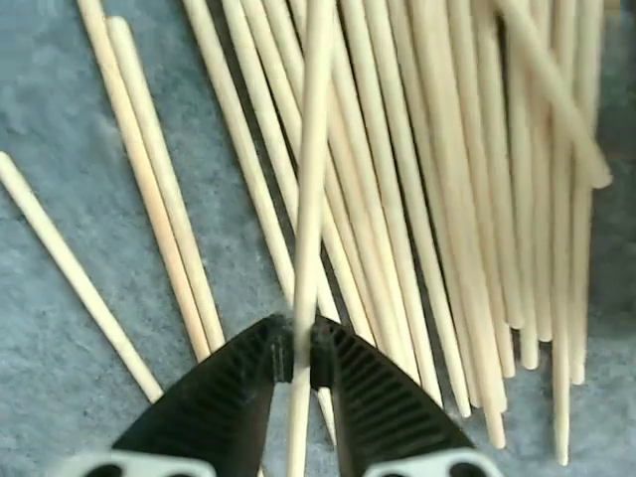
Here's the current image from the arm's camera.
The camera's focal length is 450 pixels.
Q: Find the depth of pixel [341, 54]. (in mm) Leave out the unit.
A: 125
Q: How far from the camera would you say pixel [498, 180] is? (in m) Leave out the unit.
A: 0.138
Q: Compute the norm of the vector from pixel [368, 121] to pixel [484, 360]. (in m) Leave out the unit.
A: 0.094
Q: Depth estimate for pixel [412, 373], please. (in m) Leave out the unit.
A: 0.165
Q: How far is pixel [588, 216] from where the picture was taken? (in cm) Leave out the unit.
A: 14.5
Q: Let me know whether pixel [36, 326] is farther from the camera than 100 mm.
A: yes
